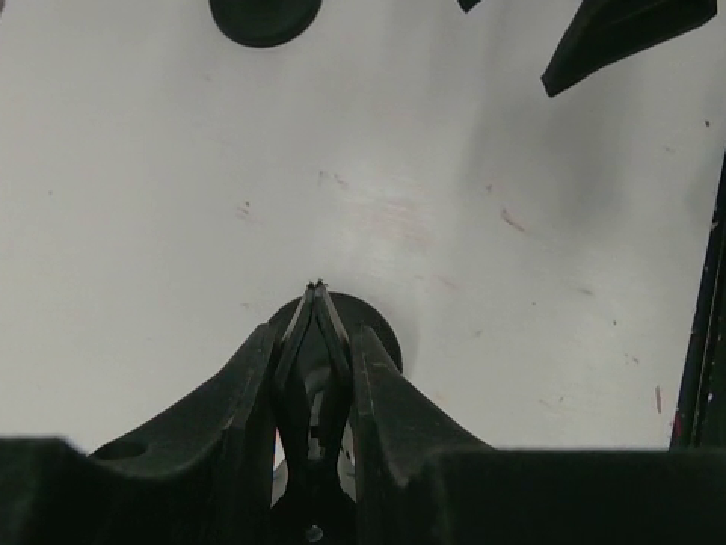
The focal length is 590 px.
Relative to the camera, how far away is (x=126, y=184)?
1.780 ft

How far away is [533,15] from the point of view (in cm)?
53.9

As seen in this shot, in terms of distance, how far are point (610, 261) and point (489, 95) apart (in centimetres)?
17.8

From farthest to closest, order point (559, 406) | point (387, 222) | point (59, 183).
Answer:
point (59, 183)
point (387, 222)
point (559, 406)

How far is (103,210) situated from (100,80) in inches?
5.25

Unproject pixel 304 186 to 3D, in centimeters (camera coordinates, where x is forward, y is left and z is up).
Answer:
(52.7, 5.3, 7.7)

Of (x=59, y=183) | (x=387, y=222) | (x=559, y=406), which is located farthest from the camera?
(x=59, y=183)

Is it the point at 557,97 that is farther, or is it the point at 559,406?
the point at 557,97

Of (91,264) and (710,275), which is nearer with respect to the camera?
(710,275)

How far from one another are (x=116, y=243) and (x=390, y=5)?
1.107 feet

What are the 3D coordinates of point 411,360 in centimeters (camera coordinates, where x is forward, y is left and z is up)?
(49.2, -4.0, -7.2)

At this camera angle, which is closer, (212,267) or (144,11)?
(212,267)

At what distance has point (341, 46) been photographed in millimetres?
549

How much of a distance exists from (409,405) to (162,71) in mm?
552

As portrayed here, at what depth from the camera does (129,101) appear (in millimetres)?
558

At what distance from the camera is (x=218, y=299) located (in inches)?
20.29

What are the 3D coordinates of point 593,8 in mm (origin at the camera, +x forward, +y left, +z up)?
(270, -105, 120)

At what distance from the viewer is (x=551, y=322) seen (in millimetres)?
489

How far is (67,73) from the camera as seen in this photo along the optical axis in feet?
1.87

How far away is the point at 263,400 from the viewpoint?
3.75 inches

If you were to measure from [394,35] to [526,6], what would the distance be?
0.401ft

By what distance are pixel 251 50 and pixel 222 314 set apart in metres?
0.25

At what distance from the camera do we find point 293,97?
1.784 feet
